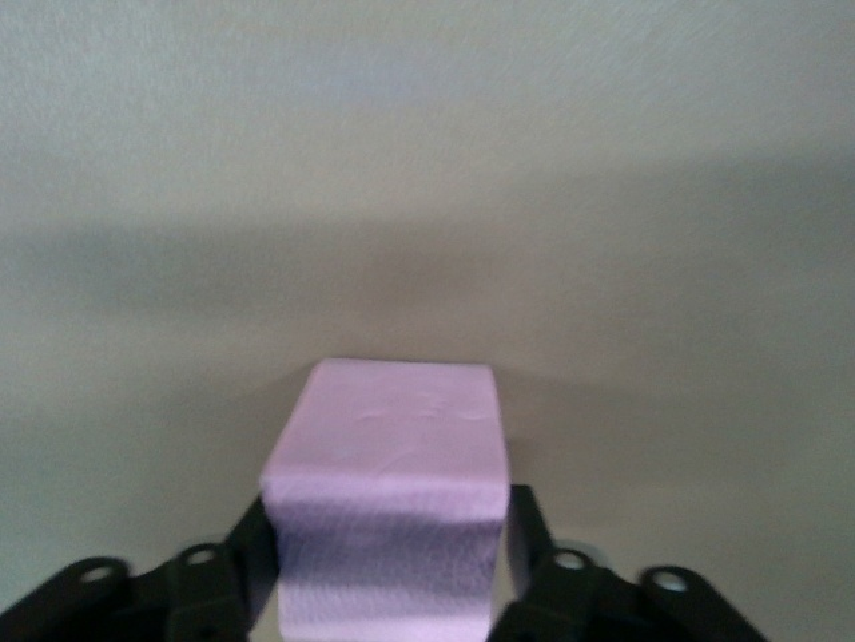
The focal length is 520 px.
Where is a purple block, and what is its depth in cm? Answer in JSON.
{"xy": [384, 478], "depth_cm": 12.4}
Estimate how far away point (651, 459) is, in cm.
18.9
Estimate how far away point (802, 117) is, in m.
0.145
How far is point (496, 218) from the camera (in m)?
0.158
